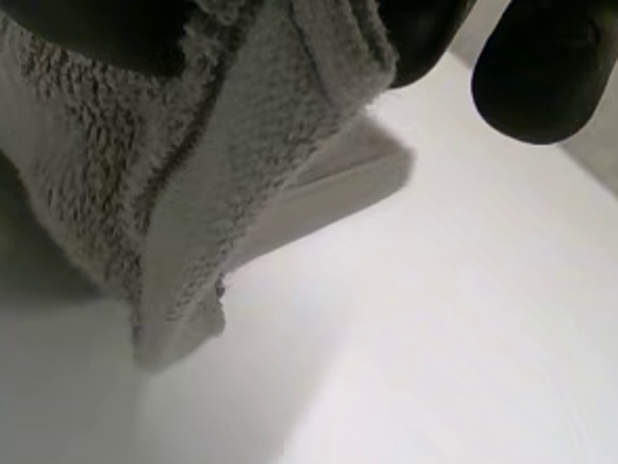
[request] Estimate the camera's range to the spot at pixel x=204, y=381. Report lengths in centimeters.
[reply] Approx. 24.0 centimeters.
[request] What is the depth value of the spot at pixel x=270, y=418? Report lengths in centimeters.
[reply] Approx. 24.8 centimeters.
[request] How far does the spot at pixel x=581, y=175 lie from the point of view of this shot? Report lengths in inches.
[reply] Approx. 27.5 inches.
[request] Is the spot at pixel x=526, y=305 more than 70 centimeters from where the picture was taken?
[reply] No.
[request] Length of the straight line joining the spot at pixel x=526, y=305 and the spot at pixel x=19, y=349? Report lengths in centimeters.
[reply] Approx. 27.8 centimeters.
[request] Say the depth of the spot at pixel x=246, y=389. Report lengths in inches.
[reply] Approx. 9.8 inches.
